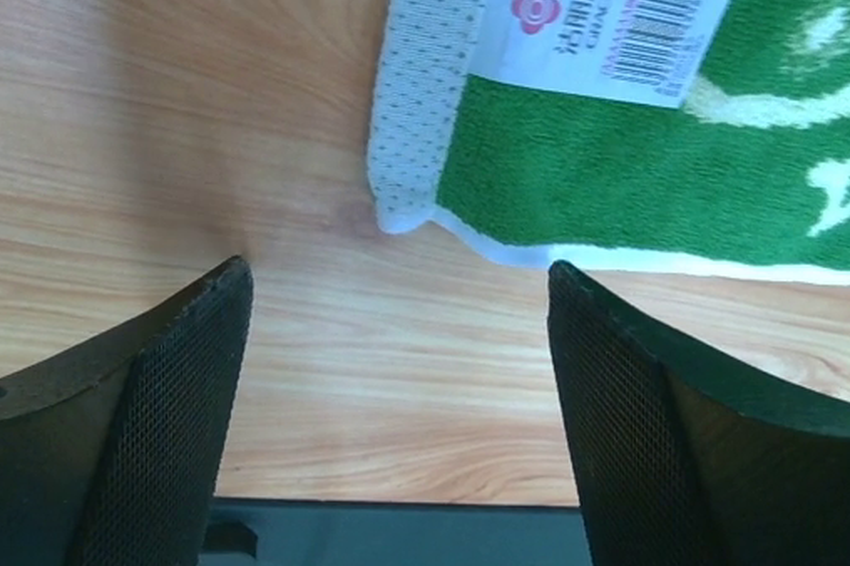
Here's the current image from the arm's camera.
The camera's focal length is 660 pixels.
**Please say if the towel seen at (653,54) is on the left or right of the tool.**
right

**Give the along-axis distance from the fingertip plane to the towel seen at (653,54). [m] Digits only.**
0.024

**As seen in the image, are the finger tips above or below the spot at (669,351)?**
above

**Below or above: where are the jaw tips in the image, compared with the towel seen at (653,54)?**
below

